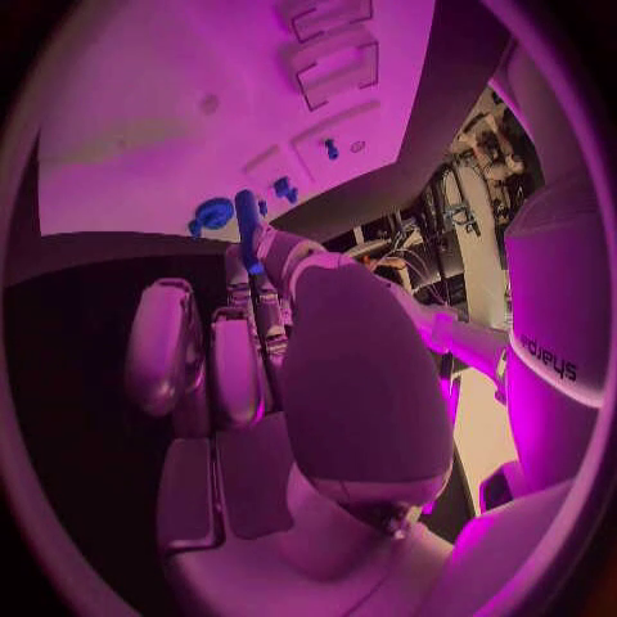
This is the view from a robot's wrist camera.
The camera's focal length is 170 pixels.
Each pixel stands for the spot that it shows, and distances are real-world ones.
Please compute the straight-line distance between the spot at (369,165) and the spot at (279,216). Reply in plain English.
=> The direct distance between the spot at (369,165) and the spot at (279,216) works out to 20.4 cm.
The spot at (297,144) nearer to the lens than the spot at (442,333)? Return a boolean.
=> true
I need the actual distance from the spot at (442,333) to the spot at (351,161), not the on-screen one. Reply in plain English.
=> The distance separating the spot at (442,333) and the spot at (351,161) is roughly 45.0 cm.
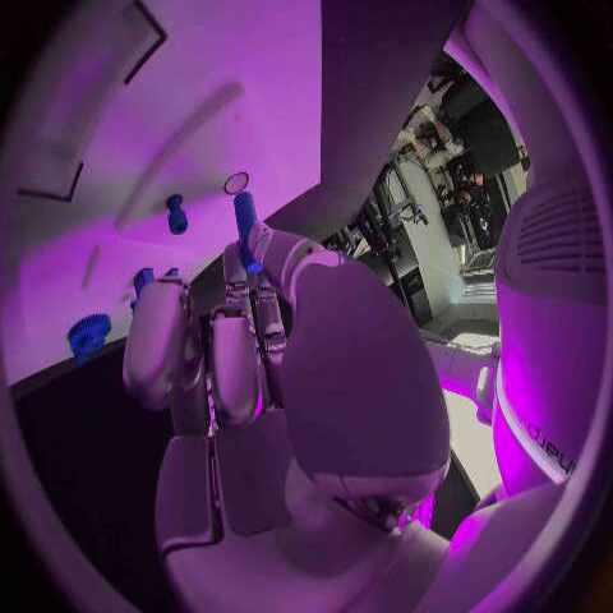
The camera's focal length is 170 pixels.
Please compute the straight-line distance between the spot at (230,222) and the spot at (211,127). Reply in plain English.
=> The direct distance between the spot at (230,222) and the spot at (211,127) works out to 11.0 cm.
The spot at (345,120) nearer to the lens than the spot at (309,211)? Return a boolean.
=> true
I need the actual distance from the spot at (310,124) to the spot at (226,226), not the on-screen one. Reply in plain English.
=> The distance separating the spot at (310,124) and the spot at (226,226) is roughly 12.2 cm.
